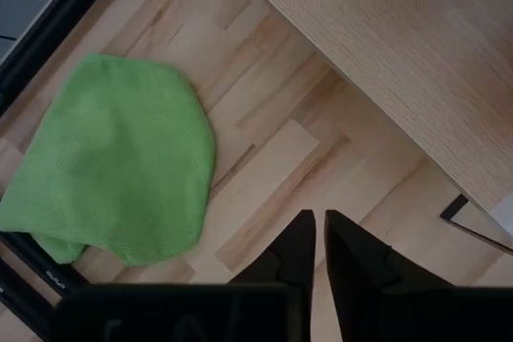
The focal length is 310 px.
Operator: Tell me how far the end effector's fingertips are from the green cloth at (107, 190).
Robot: 0.282 metres
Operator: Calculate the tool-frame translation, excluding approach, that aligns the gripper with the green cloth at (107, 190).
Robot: left: 0.199 metres; down: 0.066 metres
